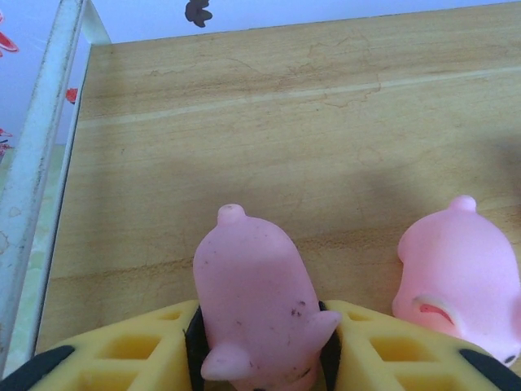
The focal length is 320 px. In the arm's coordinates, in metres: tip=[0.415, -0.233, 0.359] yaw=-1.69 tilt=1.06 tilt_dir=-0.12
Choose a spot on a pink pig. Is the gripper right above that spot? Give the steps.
Pink pig: at (253, 302)
Where the gripper would land: (264, 295)
Gap right in the picture ≈ -0.002 m
Gap up in the picture ≈ -0.007 m
Picture right, in the arm's axes = (cos(yaw), sin(yaw)) = (cos(-1.69), sin(-1.69)) = (-0.119, -0.993)
Picture up, in the arm's axes = (-sin(yaw), cos(yaw)) = (0.993, -0.119)
Move = gap right × picture right + gap up × picture up = -0.002 × (-0.119, -0.993) + (-0.007) × (0.993, -0.119) = (-0.007, 0.003) m
Goal = tip + move = (0.415, -0.233) + (-0.007, 0.003) = (0.408, -0.230) m
Length of the move = √((-0.007)² + 0.003²) = 0.008 m
Lined up (within 0.02 m)? 0.008 < 0.02, so yes
